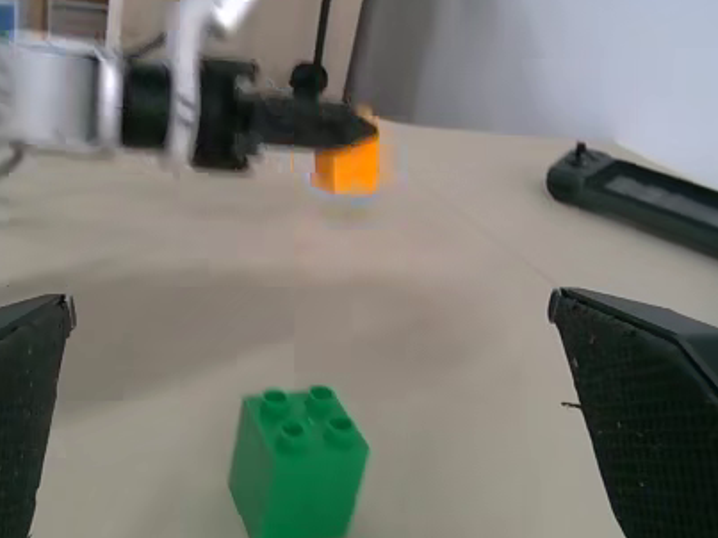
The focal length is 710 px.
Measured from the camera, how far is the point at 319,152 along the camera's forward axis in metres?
0.395

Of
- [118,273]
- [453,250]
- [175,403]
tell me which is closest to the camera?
[175,403]

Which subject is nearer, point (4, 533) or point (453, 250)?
point (4, 533)

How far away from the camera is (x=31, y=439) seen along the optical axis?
0.082 m

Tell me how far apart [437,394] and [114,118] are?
202mm

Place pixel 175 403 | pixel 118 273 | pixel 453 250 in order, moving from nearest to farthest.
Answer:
pixel 175 403 → pixel 118 273 → pixel 453 250

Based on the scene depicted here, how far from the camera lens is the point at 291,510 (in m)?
0.219

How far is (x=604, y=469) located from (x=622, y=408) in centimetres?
1.0

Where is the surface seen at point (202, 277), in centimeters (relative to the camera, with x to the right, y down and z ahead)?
(-8.4, 0.4, 37.0)

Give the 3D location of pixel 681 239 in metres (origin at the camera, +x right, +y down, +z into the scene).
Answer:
(0.267, -0.025, 0.616)

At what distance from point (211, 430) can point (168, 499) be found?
39 millimetres

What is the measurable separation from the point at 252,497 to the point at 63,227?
0.229 m

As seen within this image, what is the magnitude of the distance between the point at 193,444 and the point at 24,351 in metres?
0.187

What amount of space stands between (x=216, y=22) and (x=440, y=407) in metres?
0.220

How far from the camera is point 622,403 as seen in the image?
89mm

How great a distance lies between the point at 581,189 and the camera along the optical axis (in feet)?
2.105

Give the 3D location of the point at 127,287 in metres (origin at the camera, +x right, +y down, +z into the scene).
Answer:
(-0.115, 0.009, 0.342)

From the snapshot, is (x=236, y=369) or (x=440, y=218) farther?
(x=440, y=218)

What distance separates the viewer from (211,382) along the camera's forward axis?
0.962 feet

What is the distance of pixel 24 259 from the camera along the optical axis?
34.4 cm

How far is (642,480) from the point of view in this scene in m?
0.084

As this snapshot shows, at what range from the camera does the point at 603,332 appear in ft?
0.308
